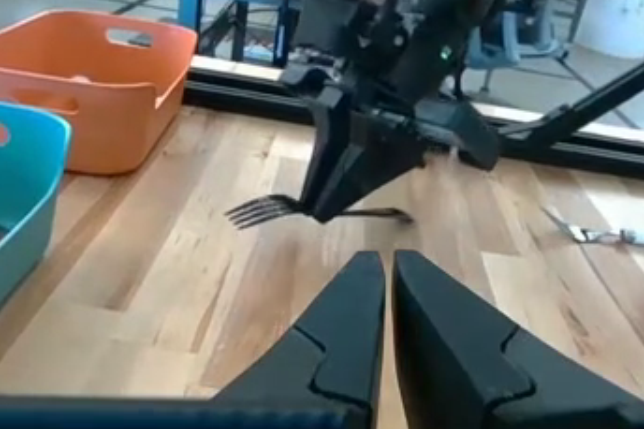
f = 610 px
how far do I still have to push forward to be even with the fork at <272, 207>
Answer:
33.2 centimetres
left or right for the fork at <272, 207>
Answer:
left
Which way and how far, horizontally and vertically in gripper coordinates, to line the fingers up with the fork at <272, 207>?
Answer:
left: 6.1 centimetres, down: 12.7 centimetres
